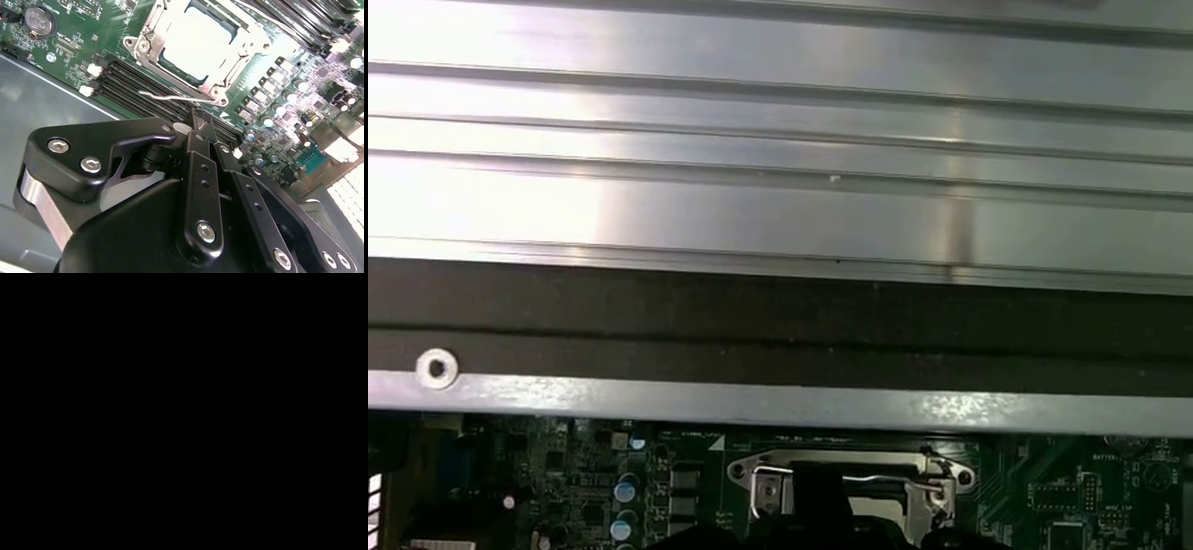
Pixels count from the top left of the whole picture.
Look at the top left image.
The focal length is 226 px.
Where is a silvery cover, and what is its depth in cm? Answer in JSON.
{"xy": [196, 43], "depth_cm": 17.1}
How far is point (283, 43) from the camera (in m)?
0.17
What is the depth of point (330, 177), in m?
0.20
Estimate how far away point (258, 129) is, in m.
0.22
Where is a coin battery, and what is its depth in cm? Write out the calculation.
Location: (39, 19)
Endpoints: (24, 21), (56, 21)
Size in pixels = 56 − 24 = 32 px
True size ≈ 2.4 cm
Depth = focal length × true size ÷ size in pixels = 226 × 2.4 ÷ 32 = 16.9 cm
